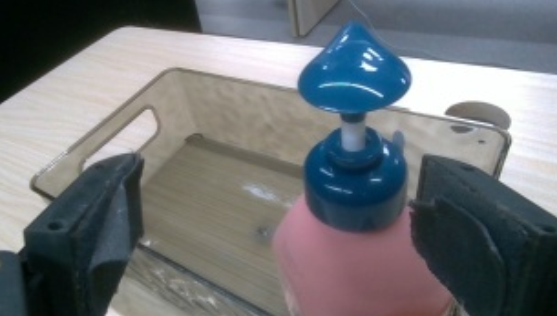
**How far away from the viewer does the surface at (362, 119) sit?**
roughly 13.1 centimeters

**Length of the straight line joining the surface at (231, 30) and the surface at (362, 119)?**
roughly 221.9 centimeters

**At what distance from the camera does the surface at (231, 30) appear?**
roughly 221.1 centimeters

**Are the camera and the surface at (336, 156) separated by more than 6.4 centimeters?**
yes

